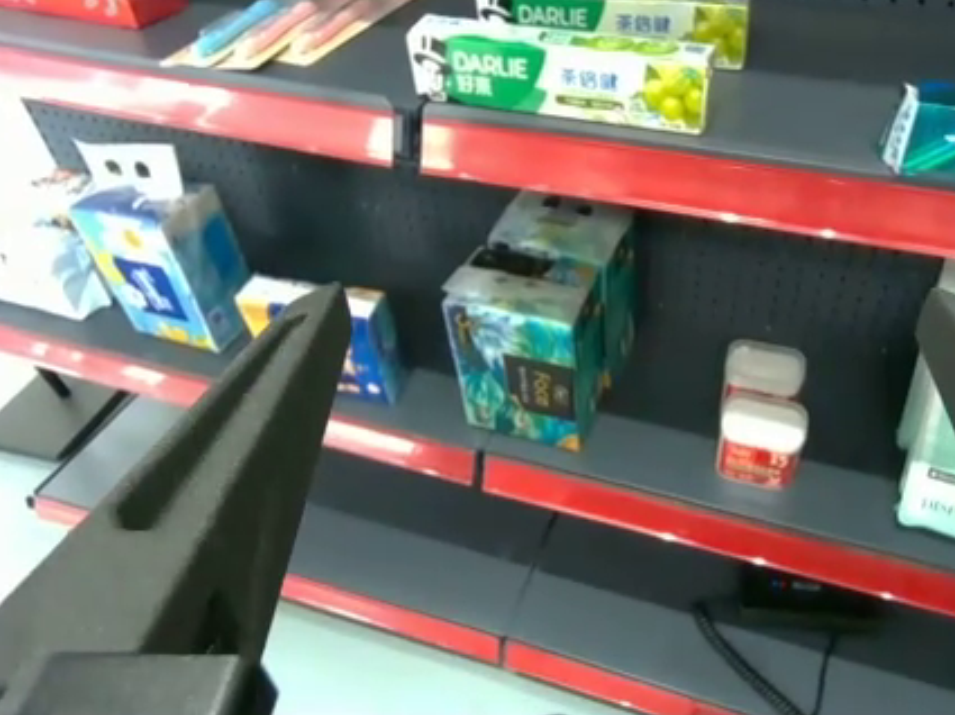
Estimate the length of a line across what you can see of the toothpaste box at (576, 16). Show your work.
Real size ~ 21.2 cm
Endpoints: (478, 8), (747, 30)
Size in the image = sqrt((747 - 478)**2 + (30 - 8)**2) = 270 px
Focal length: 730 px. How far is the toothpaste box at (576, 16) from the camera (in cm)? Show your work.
Depth = focal length * real size / size in the image = 730 * 21.2 / 270 = 57.3 cm
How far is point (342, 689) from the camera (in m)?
0.985
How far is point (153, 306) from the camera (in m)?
0.835
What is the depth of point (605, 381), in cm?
82.2
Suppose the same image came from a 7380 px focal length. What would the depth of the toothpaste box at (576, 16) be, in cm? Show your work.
Depth = focal length * real size / size in the image = 7380 * 21.2 / 270 = 579.5 cm
